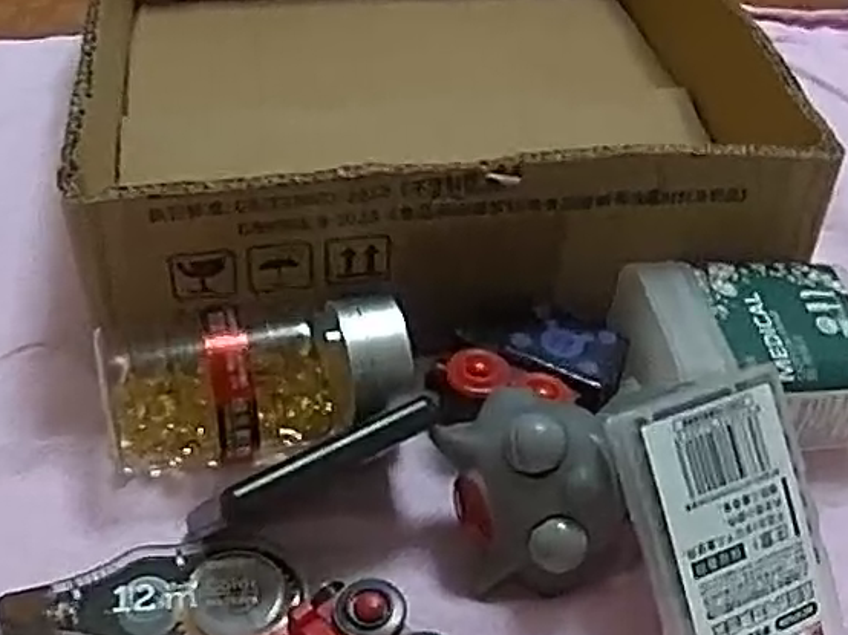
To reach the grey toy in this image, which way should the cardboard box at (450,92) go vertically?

down

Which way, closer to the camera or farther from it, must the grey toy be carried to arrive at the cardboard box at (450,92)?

farther

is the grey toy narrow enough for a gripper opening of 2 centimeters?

no

